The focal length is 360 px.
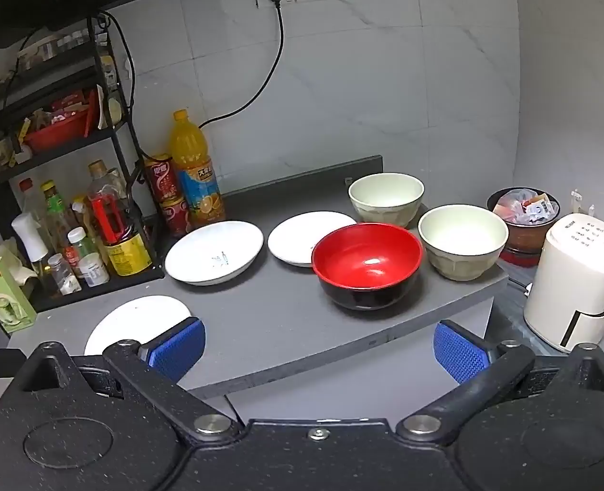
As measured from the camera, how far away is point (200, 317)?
0.56 metres

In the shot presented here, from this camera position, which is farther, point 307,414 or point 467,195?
point 467,195

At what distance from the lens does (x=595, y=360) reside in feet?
0.22

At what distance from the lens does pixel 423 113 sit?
868mm

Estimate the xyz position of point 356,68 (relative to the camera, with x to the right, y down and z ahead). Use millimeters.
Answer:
(126, -424, 761)

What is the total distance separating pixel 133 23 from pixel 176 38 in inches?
4.27

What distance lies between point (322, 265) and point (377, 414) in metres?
0.32

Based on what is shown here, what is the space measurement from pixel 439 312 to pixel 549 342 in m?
0.37

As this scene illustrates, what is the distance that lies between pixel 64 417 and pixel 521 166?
51.05 inches

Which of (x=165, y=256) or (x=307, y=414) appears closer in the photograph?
(x=307, y=414)

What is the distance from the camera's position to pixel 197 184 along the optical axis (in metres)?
0.72

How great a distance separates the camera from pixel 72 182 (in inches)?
27.42

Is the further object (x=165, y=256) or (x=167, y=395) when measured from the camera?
(x=165, y=256)

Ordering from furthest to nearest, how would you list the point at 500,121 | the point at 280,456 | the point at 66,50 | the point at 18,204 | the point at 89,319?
the point at 500,121 → the point at 18,204 → the point at 89,319 → the point at 66,50 → the point at 280,456

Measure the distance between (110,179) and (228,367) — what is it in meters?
0.41

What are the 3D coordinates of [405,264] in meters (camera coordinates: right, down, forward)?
(0.159, 0.030, 0.523)

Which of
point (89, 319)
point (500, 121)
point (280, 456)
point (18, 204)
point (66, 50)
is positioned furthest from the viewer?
point (500, 121)

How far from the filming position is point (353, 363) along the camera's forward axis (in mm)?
502

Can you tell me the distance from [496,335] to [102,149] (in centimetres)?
102.3

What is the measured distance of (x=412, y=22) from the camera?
0.73 m

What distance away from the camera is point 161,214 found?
2.580 feet

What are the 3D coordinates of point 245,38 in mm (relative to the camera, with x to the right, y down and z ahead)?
(-127, -446, 664)

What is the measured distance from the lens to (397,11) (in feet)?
2.31
